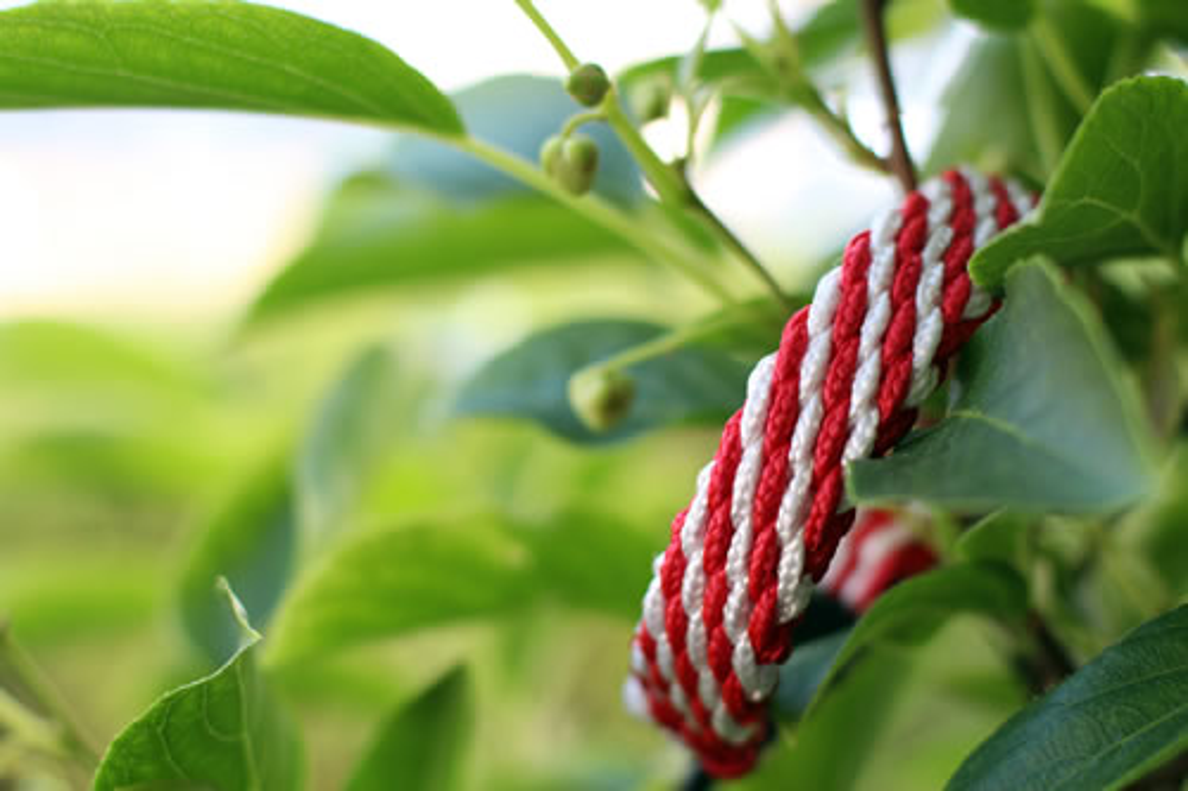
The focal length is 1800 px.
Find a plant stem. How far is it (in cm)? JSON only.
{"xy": [595, 212], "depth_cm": 19.2}
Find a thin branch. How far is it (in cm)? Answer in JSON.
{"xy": [809, 93], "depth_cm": 19.1}
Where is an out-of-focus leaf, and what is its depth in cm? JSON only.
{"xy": [426, 245], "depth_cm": 28.9}
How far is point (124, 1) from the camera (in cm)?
16.6
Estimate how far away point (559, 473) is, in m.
0.354
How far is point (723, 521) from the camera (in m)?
0.161
